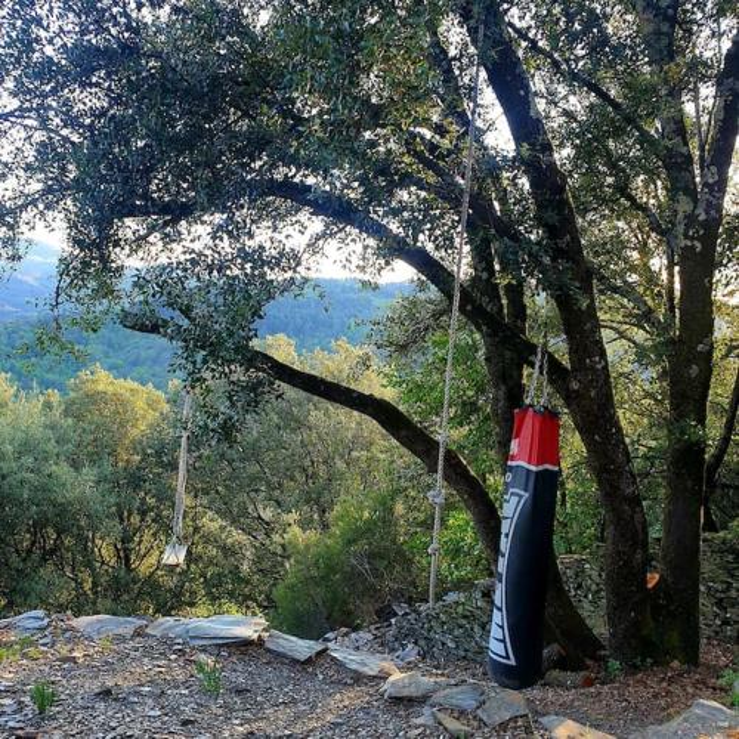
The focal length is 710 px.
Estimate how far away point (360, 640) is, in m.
8.66
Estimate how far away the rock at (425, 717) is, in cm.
383.6
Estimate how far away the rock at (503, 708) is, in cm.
384.0
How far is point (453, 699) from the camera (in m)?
4.07
